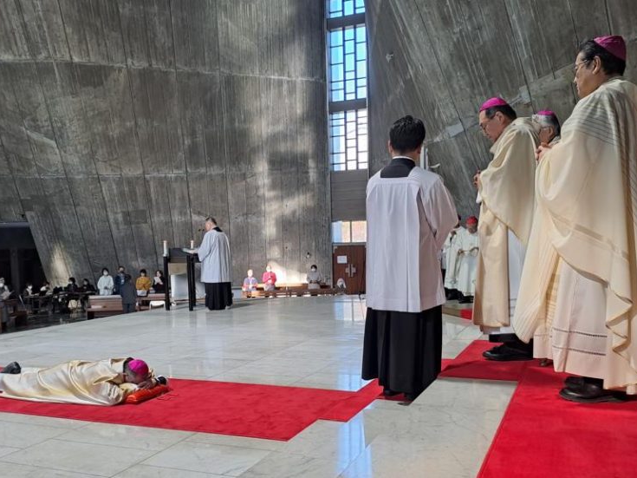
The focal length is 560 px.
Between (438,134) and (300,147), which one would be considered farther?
(300,147)

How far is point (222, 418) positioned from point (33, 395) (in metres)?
1.53

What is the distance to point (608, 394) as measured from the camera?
2.42m

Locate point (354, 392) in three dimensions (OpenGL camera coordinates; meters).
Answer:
(0.25, -1.05, -3.85)

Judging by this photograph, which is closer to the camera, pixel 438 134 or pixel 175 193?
pixel 438 134

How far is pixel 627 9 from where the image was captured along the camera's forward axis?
5527 mm

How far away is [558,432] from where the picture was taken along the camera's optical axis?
6.80ft

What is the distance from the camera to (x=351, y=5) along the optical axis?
18.5 metres

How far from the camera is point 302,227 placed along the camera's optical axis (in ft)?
58.2

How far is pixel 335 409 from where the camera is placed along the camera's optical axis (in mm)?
3335

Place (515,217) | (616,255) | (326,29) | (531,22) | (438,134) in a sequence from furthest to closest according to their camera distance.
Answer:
(326,29) → (438,134) → (531,22) → (515,217) → (616,255)

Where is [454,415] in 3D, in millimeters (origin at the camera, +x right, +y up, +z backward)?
(592, -769, -2433)

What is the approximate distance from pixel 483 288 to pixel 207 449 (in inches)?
77.3

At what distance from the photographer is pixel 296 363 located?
5006 mm

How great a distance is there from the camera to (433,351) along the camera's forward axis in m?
3.10

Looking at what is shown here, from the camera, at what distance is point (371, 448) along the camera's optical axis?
214cm

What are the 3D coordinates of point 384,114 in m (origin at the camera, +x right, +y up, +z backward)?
(1.81, 3.43, -15.41)

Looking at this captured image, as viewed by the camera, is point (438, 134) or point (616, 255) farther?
point (438, 134)

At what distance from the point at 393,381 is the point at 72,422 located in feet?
6.49

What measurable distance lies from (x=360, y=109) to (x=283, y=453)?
17.0m

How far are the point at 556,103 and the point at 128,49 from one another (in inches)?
485

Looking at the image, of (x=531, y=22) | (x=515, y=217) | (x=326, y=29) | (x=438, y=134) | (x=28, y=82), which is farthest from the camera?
(x=326, y=29)

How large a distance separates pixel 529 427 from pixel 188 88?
51.4 feet
